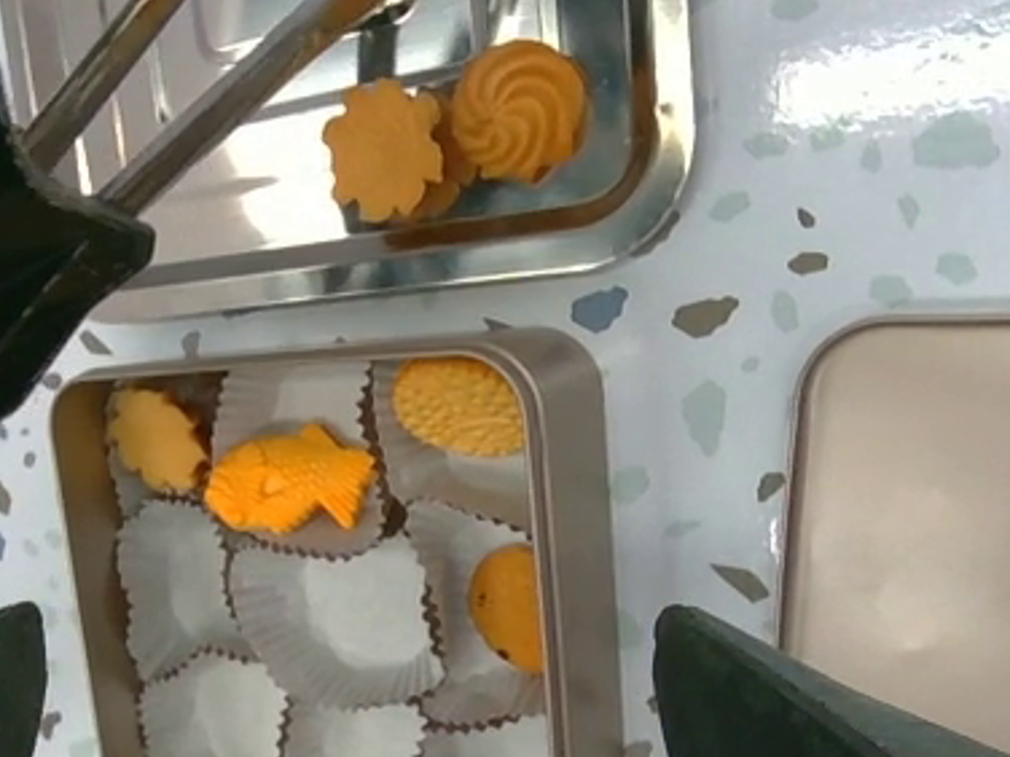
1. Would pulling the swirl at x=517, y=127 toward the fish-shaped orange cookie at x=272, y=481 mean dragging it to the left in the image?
yes
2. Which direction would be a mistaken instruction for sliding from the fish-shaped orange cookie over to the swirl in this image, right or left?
left
